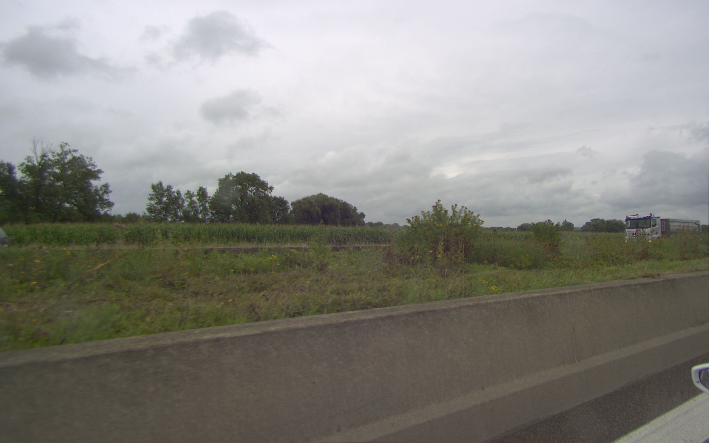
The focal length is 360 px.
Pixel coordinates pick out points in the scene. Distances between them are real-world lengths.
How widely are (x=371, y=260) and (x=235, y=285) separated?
2.53 m

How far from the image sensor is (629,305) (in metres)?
3.90

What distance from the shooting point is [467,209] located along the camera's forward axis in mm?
6057

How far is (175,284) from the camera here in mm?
3446

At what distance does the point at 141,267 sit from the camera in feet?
13.0

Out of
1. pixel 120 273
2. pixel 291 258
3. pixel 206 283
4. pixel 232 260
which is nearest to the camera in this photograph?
pixel 206 283

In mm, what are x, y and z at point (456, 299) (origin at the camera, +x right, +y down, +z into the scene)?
(782, 571, 2867)

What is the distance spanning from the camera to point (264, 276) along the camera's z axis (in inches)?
160

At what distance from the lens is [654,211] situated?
35808mm

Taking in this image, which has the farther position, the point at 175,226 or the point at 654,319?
the point at 175,226

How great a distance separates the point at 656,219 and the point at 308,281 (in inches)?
1725

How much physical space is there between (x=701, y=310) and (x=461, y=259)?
3.14 metres

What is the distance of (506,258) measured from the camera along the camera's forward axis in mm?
5885

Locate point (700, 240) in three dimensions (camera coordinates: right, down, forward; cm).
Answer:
(951, 44, 1007)

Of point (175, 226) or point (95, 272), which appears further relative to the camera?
point (175, 226)

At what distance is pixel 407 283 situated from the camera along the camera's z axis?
11.7 feet

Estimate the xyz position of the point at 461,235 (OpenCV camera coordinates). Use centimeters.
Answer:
(175, 19, 611)

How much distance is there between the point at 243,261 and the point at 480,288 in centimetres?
304

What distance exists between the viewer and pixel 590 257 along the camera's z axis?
6743 millimetres

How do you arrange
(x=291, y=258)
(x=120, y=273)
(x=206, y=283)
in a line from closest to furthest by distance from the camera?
(x=206, y=283), (x=120, y=273), (x=291, y=258)

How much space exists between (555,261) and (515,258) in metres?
1.18

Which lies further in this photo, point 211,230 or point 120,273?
point 211,230

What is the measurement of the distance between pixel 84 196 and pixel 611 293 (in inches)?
3820
